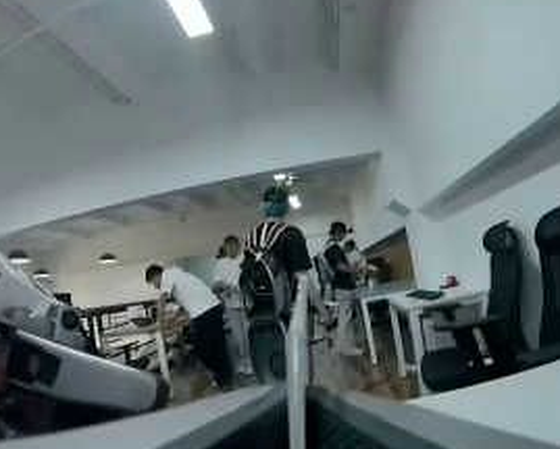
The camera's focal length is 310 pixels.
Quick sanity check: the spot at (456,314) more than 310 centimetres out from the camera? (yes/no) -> no
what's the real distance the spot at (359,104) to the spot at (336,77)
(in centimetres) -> 38.8 centimetres
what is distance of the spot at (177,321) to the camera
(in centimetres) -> 310.0 centimetres
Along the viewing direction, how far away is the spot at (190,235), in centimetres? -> 461.2 centimetres
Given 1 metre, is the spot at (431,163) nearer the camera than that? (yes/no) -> no
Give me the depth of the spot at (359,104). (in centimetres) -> 298.2 centimetres
